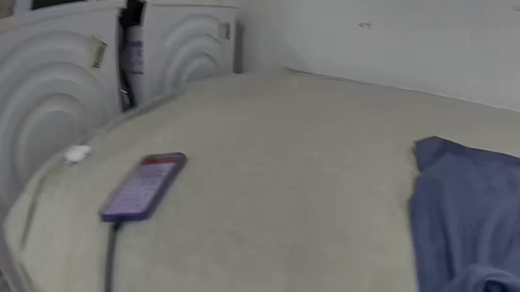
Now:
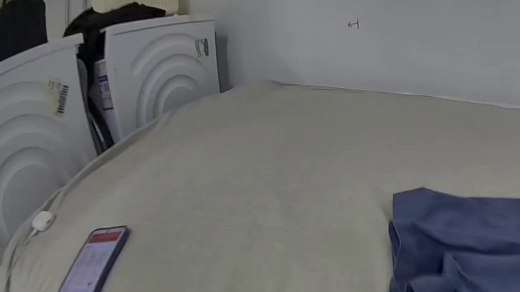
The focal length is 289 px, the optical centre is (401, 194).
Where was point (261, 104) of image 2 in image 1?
[282, 85]
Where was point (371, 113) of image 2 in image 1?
[380, 99]
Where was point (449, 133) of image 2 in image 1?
[447, 118]
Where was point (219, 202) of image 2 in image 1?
[269, 143]
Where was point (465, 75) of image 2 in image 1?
[459, 78]
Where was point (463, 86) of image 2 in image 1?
[457, 87]
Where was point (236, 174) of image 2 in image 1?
[278, 128]
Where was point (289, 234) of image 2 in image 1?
[334, 163]
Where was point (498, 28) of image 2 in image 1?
[491, 38]
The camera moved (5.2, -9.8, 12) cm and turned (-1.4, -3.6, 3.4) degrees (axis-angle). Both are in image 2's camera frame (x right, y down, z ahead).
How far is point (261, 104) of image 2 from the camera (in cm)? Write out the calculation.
Same point in image 1: (282, 85)
Lens distortion: too large to triangulate
Depth by eye ≈ 77.6 cm
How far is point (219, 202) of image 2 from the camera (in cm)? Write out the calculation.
Same point in image 1: (269, 143)
Lens distortion: too large to triangulate
Depth by eye ≈ 35.7 cm
